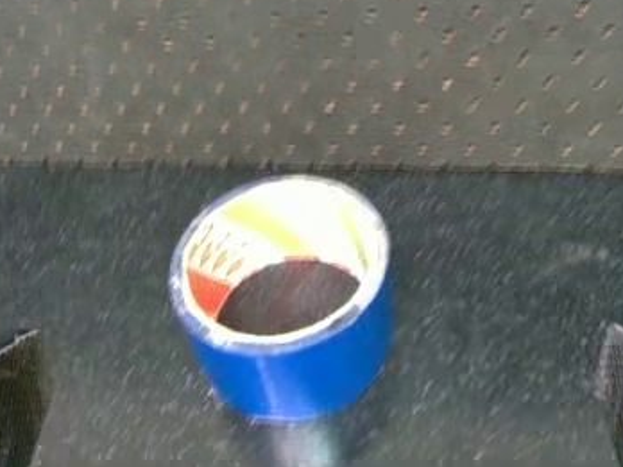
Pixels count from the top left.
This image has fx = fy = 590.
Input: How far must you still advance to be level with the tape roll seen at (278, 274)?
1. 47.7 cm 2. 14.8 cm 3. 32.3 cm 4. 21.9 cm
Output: 2
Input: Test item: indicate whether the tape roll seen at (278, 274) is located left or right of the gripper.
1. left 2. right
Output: 1
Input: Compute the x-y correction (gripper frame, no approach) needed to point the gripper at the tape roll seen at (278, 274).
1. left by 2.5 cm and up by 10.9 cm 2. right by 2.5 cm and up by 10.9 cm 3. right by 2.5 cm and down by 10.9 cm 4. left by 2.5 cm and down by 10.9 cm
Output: 4
